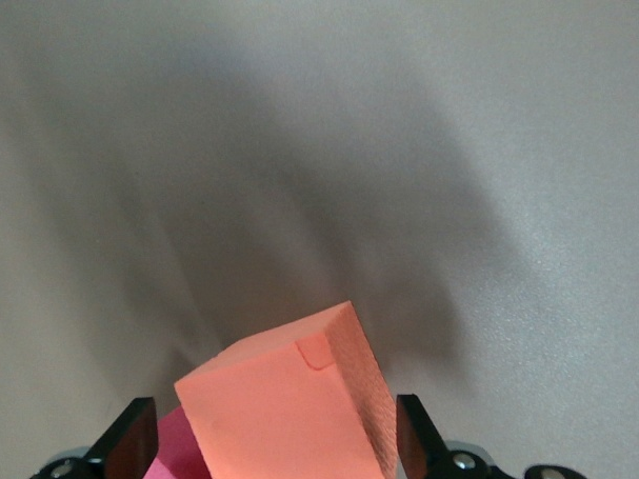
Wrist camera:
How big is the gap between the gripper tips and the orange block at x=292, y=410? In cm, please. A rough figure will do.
About 4 cm straight-line.
